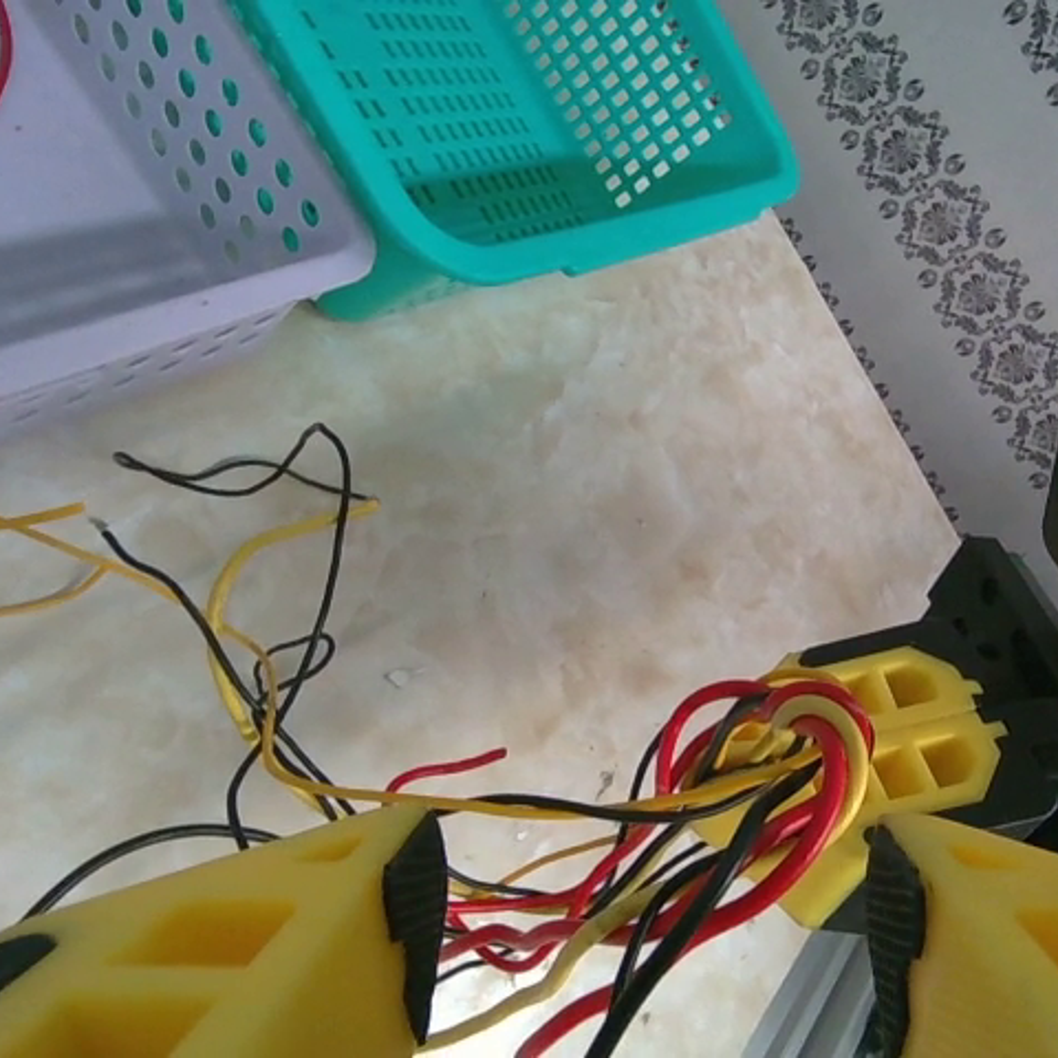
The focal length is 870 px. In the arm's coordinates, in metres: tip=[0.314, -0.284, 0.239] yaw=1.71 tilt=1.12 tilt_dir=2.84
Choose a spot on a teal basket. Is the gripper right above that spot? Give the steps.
Teal basket: pixel (510, 137)
Going straight down, the gripper lands at: (127, 937)
Error right in the picture ≈ 0.074 m
Error up in the picture ≈ 0.385 m
Picture right, in the arm's axes = (cos(yaw), sin(yaw)) = (cos(1.71), sin(1.71)) = (-0.139, 0.990)
Picture up, in the arm's axes = (-sin(yaw), cos(yaw)) = (-0.990, -0.139)
Move = error right × picture right + error up × picture up = 0.074 × (-0.139, 0.990) + 0.385 × (-0.990, -0.139) = (-0.391, 0.020) m
Target = tip + move = (0.314, -0.284) + (-0.391, 0.020) = (-0.077, -0.264) m
Distance to move = √((-0.391)² + 0.020²) = 0.392 m
Lined up (within 0.02 m)? 0.392 ≥ 0.02, so no
